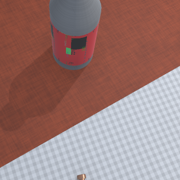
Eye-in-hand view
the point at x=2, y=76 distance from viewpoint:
42cm
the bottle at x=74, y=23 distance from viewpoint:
33cm
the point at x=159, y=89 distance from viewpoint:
44cm
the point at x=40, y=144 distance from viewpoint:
39cm
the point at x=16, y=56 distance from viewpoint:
44cm
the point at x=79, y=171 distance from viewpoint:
38cm
